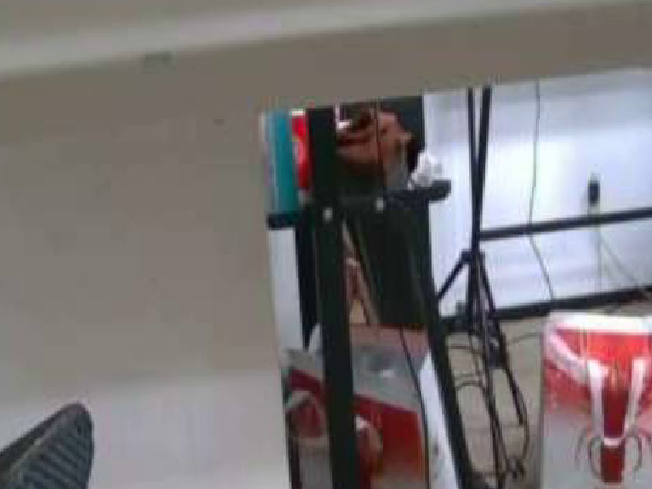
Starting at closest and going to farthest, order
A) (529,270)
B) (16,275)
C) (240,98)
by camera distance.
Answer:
(240,98)
(16,275)
(529,270)

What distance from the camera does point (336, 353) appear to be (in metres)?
0.995

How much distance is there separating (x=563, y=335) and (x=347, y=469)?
2.325 feet

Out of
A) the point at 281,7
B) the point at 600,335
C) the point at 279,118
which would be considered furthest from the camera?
the point at 600,335

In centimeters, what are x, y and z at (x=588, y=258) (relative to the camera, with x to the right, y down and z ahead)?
(118.7, 5.5, 314.6)

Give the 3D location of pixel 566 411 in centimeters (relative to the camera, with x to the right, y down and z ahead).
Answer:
(52.9, 27.8, 150.8)

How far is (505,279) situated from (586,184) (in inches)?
18.75

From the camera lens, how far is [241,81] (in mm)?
702

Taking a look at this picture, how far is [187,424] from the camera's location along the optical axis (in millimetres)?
853

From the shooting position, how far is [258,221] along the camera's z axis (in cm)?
84.6

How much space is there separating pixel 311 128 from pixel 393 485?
1.507 feet

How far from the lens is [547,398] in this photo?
1.525m

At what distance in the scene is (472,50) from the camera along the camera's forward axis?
2.381 feet

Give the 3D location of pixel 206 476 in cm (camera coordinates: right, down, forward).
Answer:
(-15.2, 22.3, 86.3)

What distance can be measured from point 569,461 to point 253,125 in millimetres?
1035

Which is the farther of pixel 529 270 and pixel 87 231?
pixel 529 270

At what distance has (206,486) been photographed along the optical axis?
864 millimetres

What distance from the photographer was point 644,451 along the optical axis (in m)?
1.462

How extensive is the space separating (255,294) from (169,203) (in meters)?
0.132

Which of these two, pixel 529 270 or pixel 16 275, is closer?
pixel 16 275

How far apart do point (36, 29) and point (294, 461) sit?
3.368 feet

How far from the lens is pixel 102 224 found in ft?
2.689

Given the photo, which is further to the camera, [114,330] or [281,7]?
[114,330]
